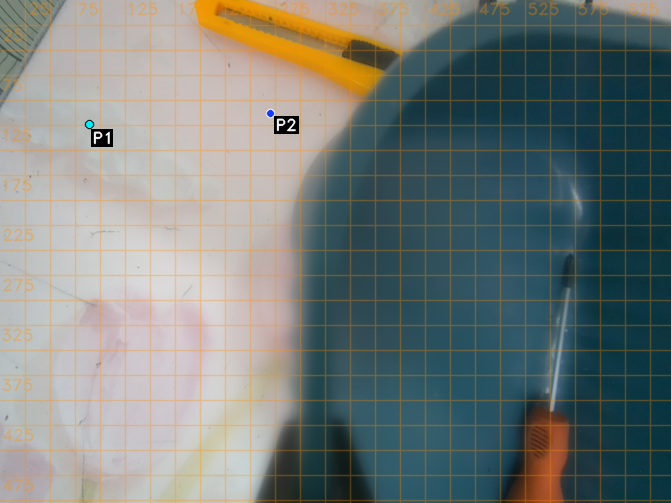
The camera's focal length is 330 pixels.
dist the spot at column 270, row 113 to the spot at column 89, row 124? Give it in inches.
4.7 in
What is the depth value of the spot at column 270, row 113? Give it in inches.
8.7 in
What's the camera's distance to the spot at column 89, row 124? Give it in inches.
8.3 in
